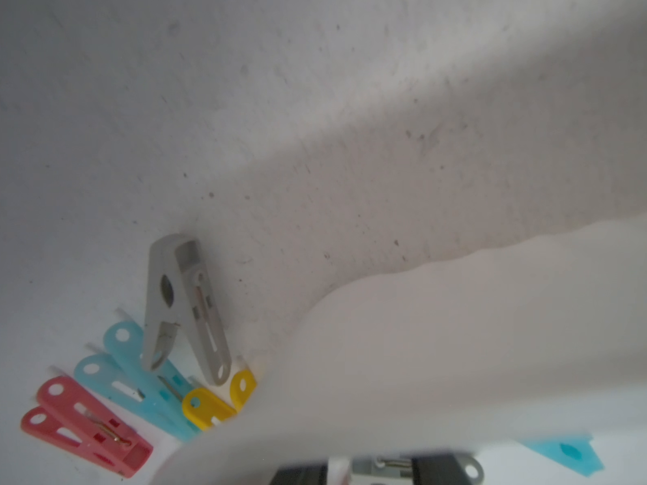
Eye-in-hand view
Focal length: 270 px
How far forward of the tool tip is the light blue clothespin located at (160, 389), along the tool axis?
16 mm
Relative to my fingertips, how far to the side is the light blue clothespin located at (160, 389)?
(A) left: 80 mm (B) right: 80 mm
A
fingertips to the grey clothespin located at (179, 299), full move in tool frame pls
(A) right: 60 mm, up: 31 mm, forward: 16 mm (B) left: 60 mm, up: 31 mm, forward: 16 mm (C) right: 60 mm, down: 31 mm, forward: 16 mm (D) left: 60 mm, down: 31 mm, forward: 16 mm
B
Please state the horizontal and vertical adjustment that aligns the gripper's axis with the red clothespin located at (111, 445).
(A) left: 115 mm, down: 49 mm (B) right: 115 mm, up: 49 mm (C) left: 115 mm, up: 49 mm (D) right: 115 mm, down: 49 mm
A
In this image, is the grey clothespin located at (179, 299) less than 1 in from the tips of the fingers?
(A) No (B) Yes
A
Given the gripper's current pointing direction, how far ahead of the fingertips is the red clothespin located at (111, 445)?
16 mm
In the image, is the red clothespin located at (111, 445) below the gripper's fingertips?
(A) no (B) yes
B
